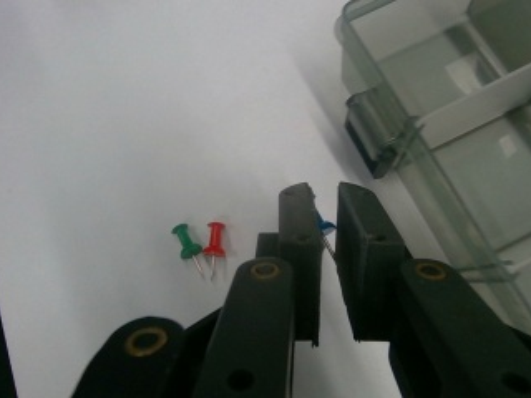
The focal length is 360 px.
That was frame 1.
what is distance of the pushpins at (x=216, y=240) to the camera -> 14.4 centimeters
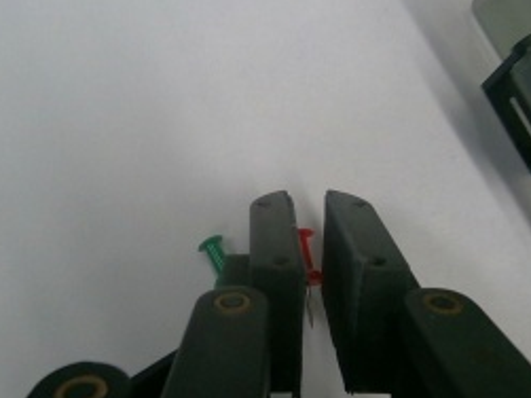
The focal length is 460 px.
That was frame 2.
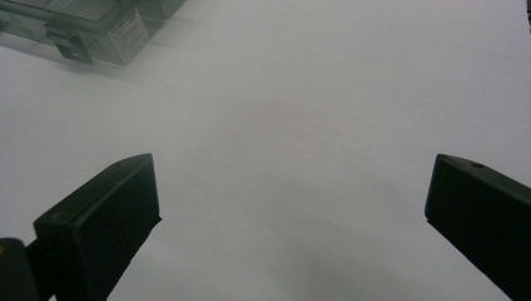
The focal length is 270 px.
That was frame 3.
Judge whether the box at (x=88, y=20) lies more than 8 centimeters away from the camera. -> yes
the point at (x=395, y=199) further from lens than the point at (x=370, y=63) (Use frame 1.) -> yes
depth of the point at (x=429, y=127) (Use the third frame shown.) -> 18.3 centimeters
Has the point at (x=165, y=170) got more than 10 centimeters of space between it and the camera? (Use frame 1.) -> yes
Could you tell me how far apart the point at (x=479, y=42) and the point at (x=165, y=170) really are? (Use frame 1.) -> 14.7 centimeters
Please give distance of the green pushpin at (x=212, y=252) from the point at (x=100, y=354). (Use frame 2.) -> 3.9 centimeters
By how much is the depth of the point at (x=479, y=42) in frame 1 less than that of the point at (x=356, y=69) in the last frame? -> 6.4 centimeters
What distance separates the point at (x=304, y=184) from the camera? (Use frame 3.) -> 16.3 centimeters
